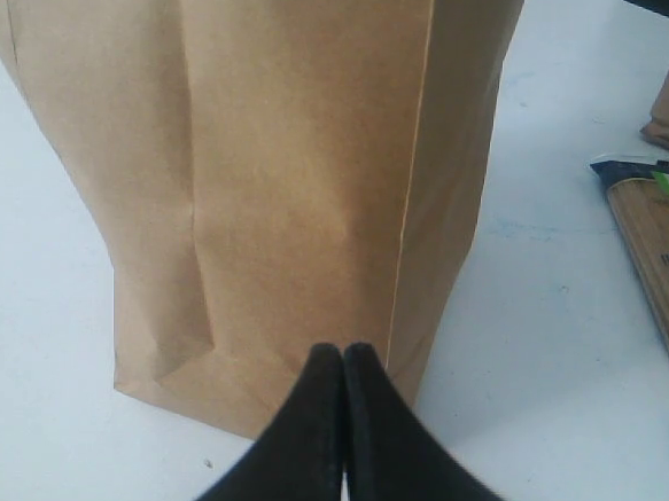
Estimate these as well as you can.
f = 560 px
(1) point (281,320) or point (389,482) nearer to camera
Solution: Point (389,482), by the look of it.
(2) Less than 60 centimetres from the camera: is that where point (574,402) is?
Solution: Yes
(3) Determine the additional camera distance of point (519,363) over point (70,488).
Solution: 6.8 centimetres.
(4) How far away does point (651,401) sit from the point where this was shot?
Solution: Somewhere near 31.1 centimetres.
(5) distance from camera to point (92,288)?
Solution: 36.0 centimetres, roughly.
